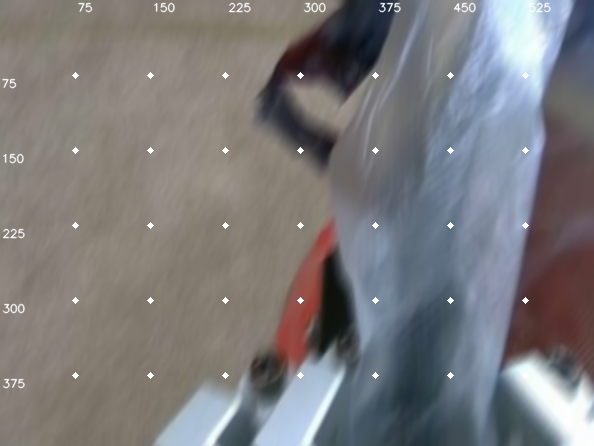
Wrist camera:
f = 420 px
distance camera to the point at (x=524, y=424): 7.9 cm
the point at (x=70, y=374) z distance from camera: 45.2 cm
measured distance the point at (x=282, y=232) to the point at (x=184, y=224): 12.7 cm
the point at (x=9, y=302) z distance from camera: 48.0 cm
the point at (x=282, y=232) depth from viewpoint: 58.3 cm
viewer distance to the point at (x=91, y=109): 63.3 cm
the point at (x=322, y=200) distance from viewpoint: 62.2 cm
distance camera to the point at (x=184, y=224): 56.4 cm
